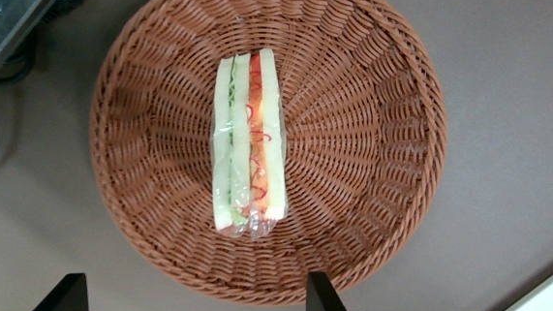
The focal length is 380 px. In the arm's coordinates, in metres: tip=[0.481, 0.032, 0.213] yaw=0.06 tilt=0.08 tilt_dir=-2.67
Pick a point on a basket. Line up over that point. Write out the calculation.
Basket: at (362, 99)
Spot straight below the gripper: (235, 210)
Gap right in the picture ≈ 0.104 m
Gap up in the picture ≈ 0.066 m
Picture right, in the arm's axes = (cos(yaw), sin(yaw)) = (cos(0.06), sin(0.06)) = (0.998, 0.060)
Picture up, in the arm's axes = (-sin(yaw), cos(yaw)) = (-0.060, 0.998)
Move = gap right × picture right + gap up × picture up = 0.104 × (0.998, 0.060) + 0.066 × (-0.060, 0.998) = (0.100, 0.072) m
New position = tip + move = (0.481, 0.032) + (0.100, 0.072) = (0.581, 0.104) m
Length of the move = √(0.100² + 0.072²) = 0.123 m
Already lined up (within 0.02 m)? 0.123 ≥ 0.02, so no
